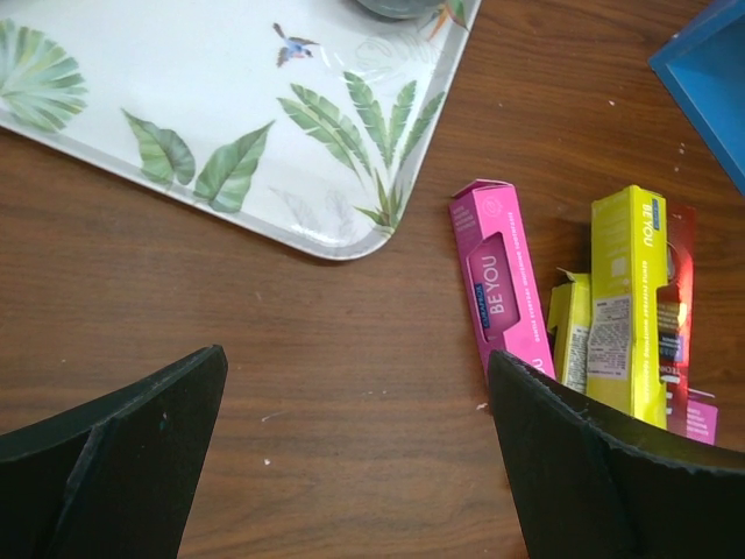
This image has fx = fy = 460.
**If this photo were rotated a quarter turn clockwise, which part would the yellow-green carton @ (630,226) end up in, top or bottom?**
Bottom

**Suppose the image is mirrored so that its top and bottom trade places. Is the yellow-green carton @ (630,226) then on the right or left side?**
Right

